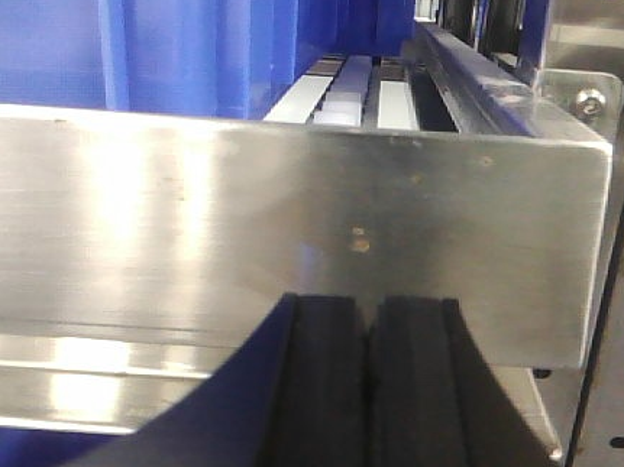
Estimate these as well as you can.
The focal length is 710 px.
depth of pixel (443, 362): 3.6 inches.
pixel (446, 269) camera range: 8.3 inches.
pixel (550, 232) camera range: 8.1 inches.
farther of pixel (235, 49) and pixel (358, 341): Pixel (235, 49).
